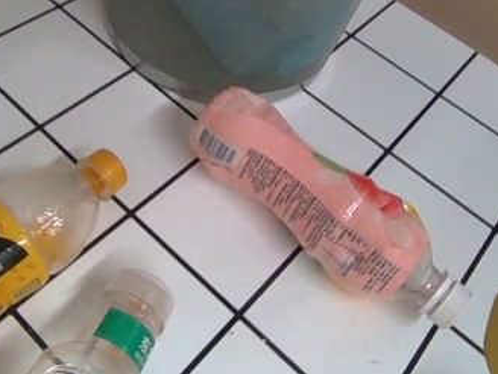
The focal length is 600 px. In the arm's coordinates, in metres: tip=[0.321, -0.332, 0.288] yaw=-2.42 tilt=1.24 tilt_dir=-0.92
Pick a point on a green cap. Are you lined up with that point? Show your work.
Green cap: pixel (125, 335)
Where the gripper would land if lowered vertically: below the image
Offset right in the image: about 0.000 m
Offset up in the image: about 0.092 m
Image right, in the arm's axes = (cos(yaw), sin(yaw)) = (cos(-2.42), sin(-2.42)) = (-0.751, -0.661)
Image up, in the arm's axes = (-sin(yaw), cos(yaw)) = (0.661, -0.751)
Move = offset right * image right + offset up * image up = 0.000 * (-0.751, -0.661) + 0.092 * (0.661, -0.751) = (0.061, -0.069) m
Goal = tip + move = (0.321, -0.332) + (0.061, -0.069) = (0.382, -0.401) m
Length of the move = sqrt(0.061^2 + (-0.069)^2) = 0.092 m
Lined up (within 0.02 m)? 0.092 >= 0.02, so no
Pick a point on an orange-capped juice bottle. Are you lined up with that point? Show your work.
Orange-capped juice bottle: pixel (5, 248)
Where the gripper would land if lowered vertically: below the image
Offset right in the image: about -0.069 m
Offset up in the image: about 0.129 m
Image right, in the arm's axes = (cos(yaw), sin(yaw)) = (cos(-2.42), sin(-2.42)) = (-0.751, -0.661)
Image up, in the arm's axes = (-sin(yaw), cos(yaw)) = (0.661, -0.751)
Move = offset right * image right + offset up * image up = -0.069 * (-0.751, -0.661) + 0.129 * (0.661, -0.751) = (0.137, -0.051) m
Goal = tip + move = (0.321, -0.332) + (0.137, -0.051) = (0.458, -0.383) m
Length of the move = sqrt(0.137^2 + (-0.051)^2) = 0.146 m
Lined up (within 0.02 m)? 0.146 >= 0.02, so no
